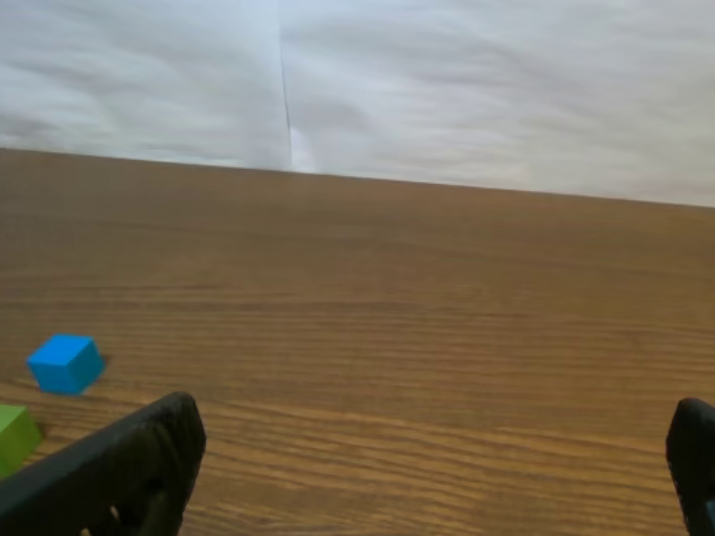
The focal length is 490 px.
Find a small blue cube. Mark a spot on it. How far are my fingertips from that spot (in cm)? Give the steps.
Where the fingertips would meet: pixel (433, 422), depth ≈ 9.9 cm
Small blue cube: pixel (64, 363), depth ≈ 30.5 cm
Forward = object depth − fingertip depth = 30.5 − 9.9 = 20.6 cm
Right of the fingertips ≈ -23.1 cm
Down from the fingertips ≈ 2.7 cm
Straight-line distance = √(forward² + right² + down²) = √(20.6² + (-23.1)² + 2.7²) = 31.1 cm
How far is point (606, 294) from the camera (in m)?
0.44
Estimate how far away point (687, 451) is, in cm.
9.0
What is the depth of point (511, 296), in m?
0.43
